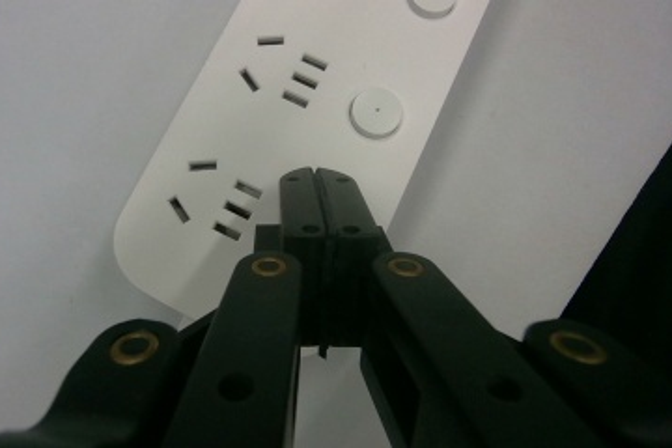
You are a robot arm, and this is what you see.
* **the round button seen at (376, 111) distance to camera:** 116 millimetres
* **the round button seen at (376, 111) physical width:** 15 millimetres
